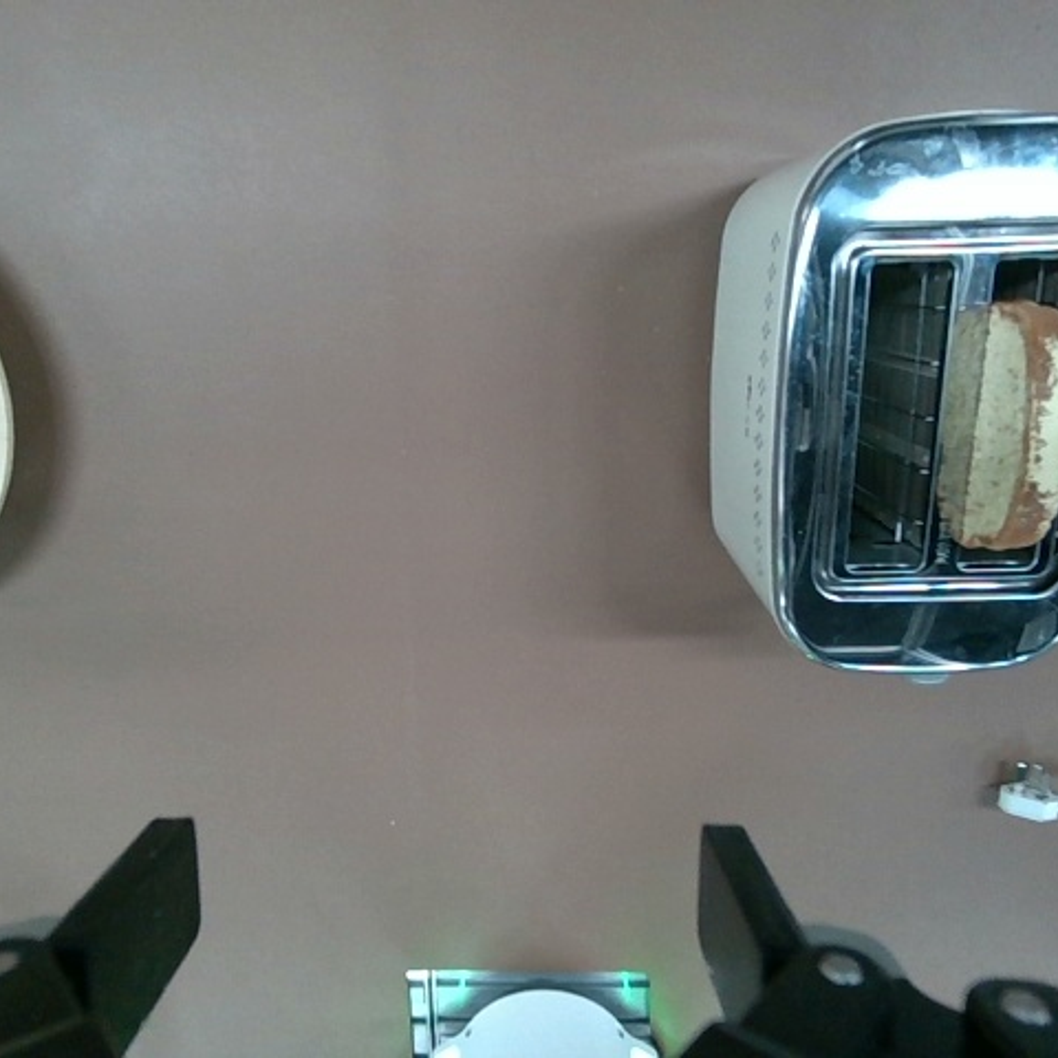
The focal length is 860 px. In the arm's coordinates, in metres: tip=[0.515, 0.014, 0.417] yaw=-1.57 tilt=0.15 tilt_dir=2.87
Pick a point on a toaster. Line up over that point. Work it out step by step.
Toaster: at (931, 219)
Going straight down, the gripper lands at: (515, 458)
Gap right in the image ≈ 0.178 m
Gap up in the image ≈ 0.132 m
Image right, in the arm's axes = (cos(yaw), sin(yaw)) = (cos(-1.57), sin(-1.57)) = (0.001, -1.000)
Image up, in the arm's axes = (-sin(yaw), cos(yaw)) = (1.000, 0.001)
Move = gap right × image right + gap up × image up = 0.178 × (0.001, -1.000) + 0.132 × (1.000, 0.001) = (0.132, -0.178) m
Target = tip + move = (0.515, 0.014) + (0.132, -0.178) = (0.647, -0.164) m
Length of the move = √(0.132² + (-0.178)²) = 0.222 m
Lined up before the move (within 0.02 m)? 0.222 ≥ 0.02, so no
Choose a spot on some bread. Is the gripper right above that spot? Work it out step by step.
Bread: at (1015, 353)
Going straight down, the gripper lands at: (515, 458)
Gap right in the image ≈ 0.206 m
Gap up in the image ≈ 0.079 m
Image right, in the arm's axes = (cos(yaw), sin(yaw)) = (cos(-1.57), sin(-1.57)) = (0.001, -1.000)
Image up, in the arm's axes = (-sin(yaw), cos(yaw)) = (1.000, 0.001)
Move = gap right × image right + gap up × image up = 0.206 × (0.001, -1.000) + 0.079 × (1.000, 0.001) = (0.079, -0.206) m
Target = tip + move = (0.515, 0.014) + (0.079, -0.206) = (0.594, -0.192) m
Length of the move = √(0.079² + (-0.206)²) = 0.221 m
Lined up (within 0.02 m)? 0.221 ≥ 0.02, so no
